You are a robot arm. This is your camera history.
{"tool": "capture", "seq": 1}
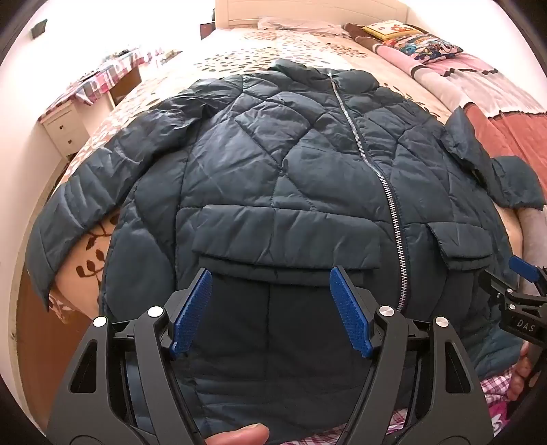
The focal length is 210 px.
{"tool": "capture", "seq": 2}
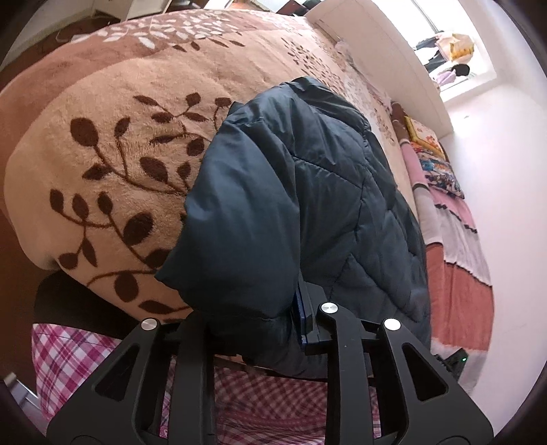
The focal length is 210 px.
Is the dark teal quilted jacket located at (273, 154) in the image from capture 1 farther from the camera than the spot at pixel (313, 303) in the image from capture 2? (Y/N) Y
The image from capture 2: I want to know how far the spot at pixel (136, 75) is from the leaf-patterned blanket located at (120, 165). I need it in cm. 11.5
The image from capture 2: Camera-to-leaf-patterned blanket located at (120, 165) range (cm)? 12.3
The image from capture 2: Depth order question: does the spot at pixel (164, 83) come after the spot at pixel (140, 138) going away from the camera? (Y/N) Y
